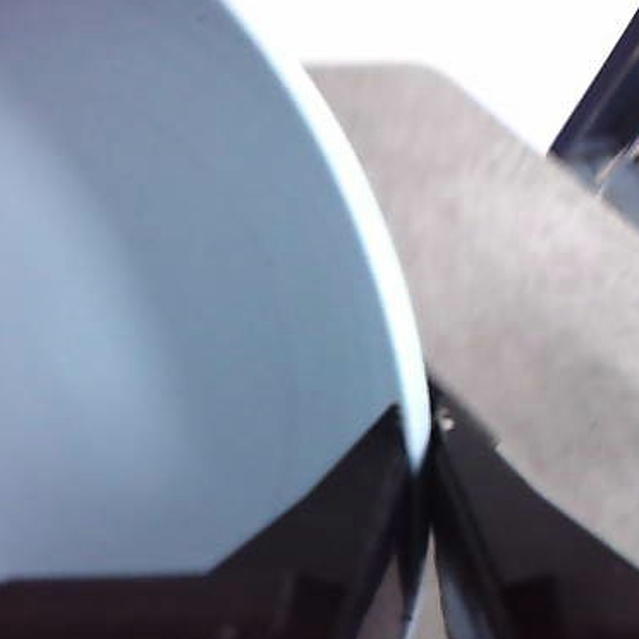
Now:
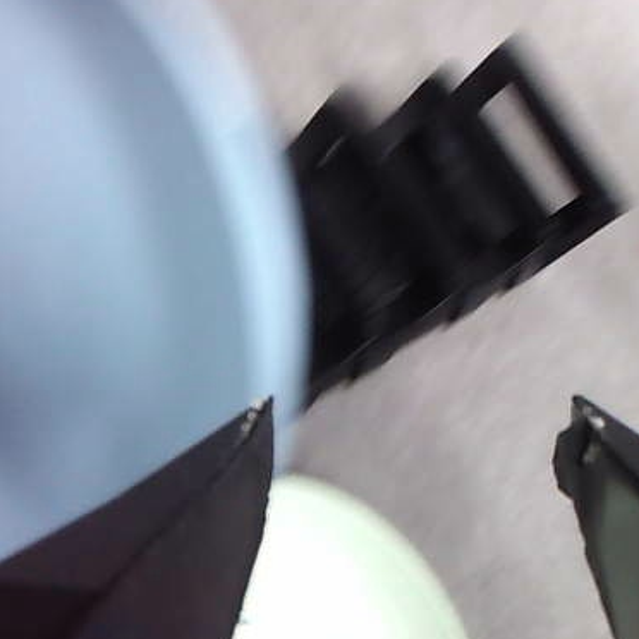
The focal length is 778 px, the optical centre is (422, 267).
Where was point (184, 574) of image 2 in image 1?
on the gripper
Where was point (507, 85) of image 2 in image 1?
hidden
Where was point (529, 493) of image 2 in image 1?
out of view
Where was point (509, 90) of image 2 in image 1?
hidden
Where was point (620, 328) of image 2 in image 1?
hidden
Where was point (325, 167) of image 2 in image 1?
hidden
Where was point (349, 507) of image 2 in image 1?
out of view
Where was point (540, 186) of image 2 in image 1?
hidden
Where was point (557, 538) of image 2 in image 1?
out of view
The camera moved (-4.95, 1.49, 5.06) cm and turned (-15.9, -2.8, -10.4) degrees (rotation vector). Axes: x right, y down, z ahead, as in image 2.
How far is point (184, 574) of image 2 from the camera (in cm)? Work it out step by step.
In image 1: it moves with the camera, so can't triangulate
Depth ≈ 9.4 cm
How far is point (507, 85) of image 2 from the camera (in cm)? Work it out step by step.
In image 1: hidden, so can't triangulate
Depth ≈ 44.1 cm
